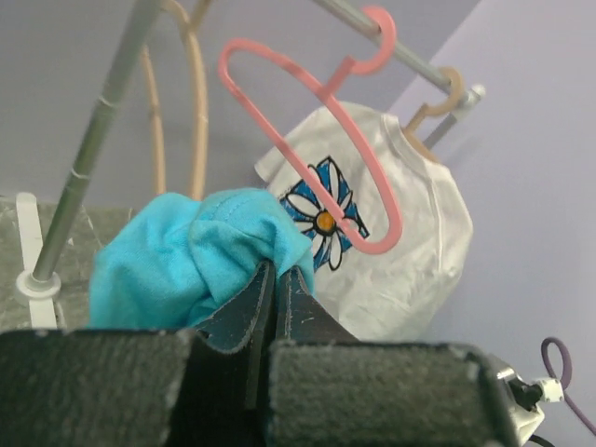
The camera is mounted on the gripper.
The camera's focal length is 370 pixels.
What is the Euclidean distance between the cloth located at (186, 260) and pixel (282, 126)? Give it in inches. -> 28.0 in
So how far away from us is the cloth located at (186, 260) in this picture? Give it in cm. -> 14.2 cm
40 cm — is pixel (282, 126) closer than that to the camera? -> no
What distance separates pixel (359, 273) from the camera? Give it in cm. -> 60.8 cm
